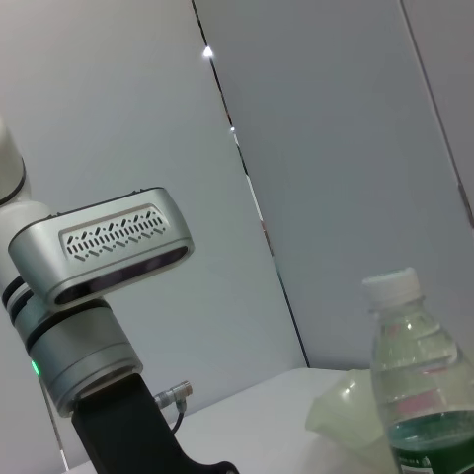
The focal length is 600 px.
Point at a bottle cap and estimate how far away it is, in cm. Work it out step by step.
Position in the image: (396, 288)
Edges: (366, 296), (418, 281)
Apparent size = √((418 − 366)² + (296 − 281)²) = 54 px
Physical size ≈ 3.1 cm
Distance from the camera = focal length × physical size / apparent size = 600 × 3.1 / 54 = 34.4 cm
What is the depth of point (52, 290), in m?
0.353
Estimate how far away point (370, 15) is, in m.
0.668
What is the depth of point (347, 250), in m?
0.816
